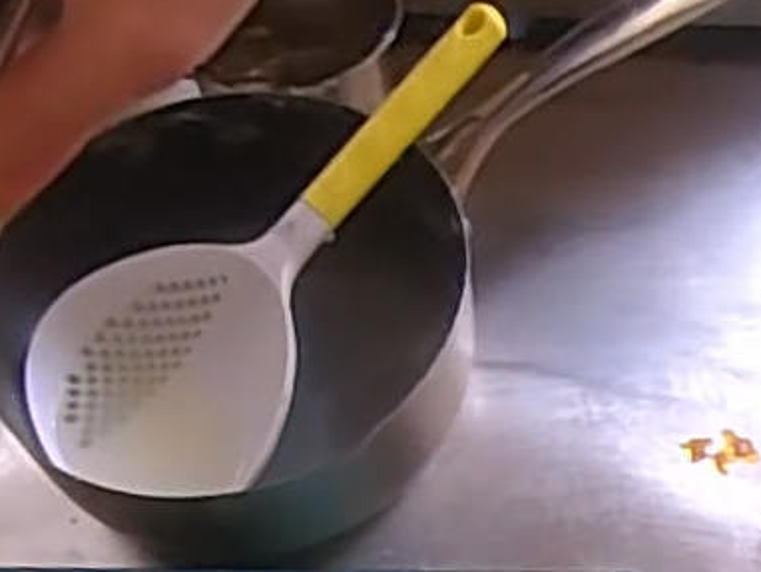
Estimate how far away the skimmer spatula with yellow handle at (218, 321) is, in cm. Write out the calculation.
Opposite edges: (476, 3), (199, 498)
Real size ≈ 27.0 cm
Size in the image = √((476 - 199)² + (498 - 3)²) = 567 px
Focal length ≈ 1250 px
Depth = focal length · real size / size in the image = 1250 · 27.0 / 567 = 59.5 cm
